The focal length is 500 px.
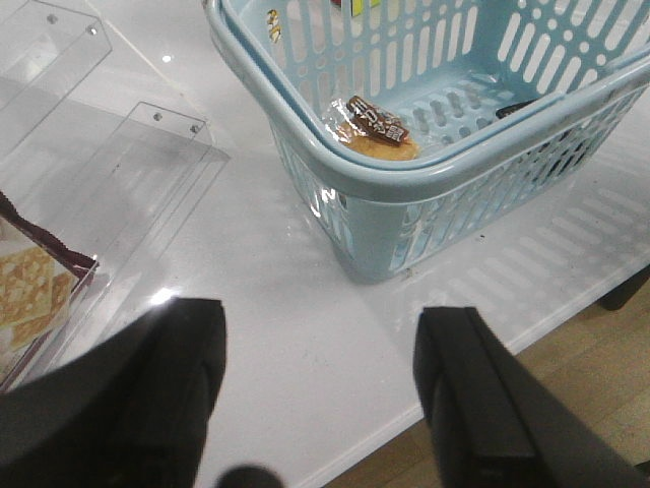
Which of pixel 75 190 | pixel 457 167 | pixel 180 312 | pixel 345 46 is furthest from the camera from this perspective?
pixel 75 190

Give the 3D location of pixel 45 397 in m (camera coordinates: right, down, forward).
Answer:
(-0.042, 0.026, 0.075)

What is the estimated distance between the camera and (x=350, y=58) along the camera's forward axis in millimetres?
451

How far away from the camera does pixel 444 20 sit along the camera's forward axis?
0.49 metres

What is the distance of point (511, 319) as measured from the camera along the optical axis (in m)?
0.40

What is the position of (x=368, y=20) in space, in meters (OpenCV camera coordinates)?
(0.036, -0.172, 0.430)

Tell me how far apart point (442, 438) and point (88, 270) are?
39.3 cm

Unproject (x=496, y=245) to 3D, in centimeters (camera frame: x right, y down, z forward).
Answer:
(14.9, 2.1, 43.6)

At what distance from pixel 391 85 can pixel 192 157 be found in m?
0.21

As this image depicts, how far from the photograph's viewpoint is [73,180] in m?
0.50

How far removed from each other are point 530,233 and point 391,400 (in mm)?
193

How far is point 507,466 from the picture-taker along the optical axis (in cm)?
7.1

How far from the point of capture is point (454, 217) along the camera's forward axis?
14.45 inches

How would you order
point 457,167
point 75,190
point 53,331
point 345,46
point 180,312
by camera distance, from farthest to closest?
point 75,190
point 345,46
point 53,331
point 457,167
point 180,312

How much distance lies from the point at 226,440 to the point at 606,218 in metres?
0.37

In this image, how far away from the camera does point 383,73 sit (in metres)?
0.49

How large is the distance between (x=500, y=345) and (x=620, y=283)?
14.95 inches

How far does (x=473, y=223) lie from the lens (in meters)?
0.42

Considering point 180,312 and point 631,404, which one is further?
point 631,404

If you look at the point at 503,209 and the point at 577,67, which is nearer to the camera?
the point at 503,209

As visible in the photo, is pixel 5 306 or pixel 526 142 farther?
pixel 5 306

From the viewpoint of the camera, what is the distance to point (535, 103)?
10.73 inches

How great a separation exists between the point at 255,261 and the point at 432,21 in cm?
27.8
